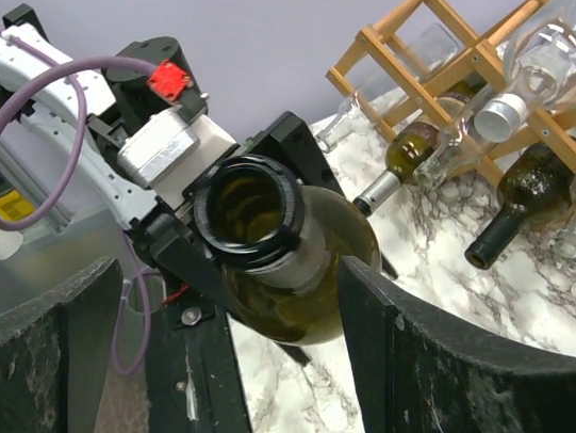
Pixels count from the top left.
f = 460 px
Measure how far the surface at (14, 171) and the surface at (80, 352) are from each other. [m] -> 0.836
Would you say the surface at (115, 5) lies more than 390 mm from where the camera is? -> Yes
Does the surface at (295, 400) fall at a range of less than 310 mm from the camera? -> No
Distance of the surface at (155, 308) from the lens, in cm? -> 68.8
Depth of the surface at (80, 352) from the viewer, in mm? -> 107
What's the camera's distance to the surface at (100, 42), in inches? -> 28.6
